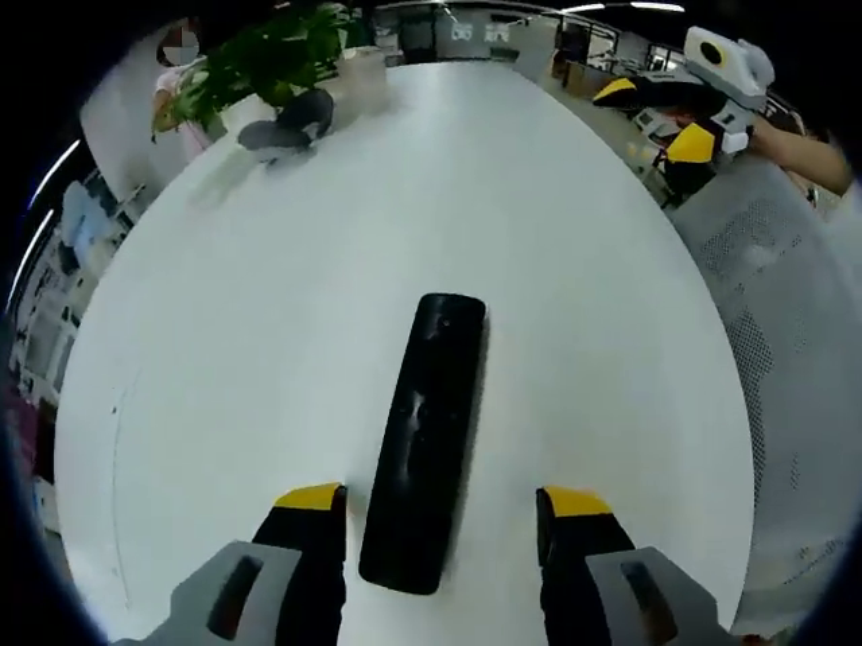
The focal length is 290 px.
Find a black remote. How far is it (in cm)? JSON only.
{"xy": [418, 481], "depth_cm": 11.6}
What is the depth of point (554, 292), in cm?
17.3
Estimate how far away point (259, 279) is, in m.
0.195
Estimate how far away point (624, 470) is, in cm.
12.3
